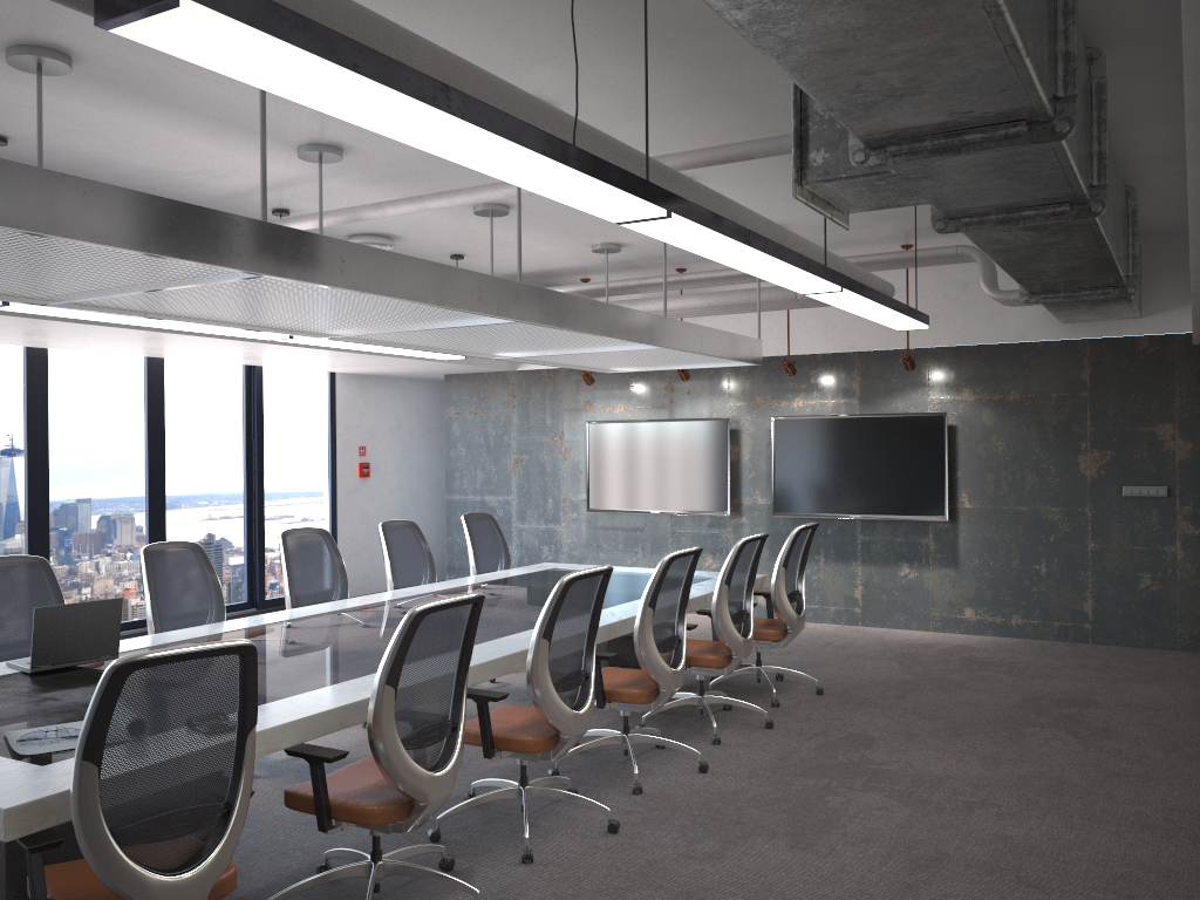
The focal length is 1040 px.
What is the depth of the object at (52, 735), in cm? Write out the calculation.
Opposite edges: (18, 738), (79, 731)
True size ≈ 19.5 cm
Apparent size = √((79 − 18)² + (738 − 731)²) = 61 px
Depth = focal length × true size ÷ apparent size = 1040 × 19.5 ÷ 61 = 332.5 cm
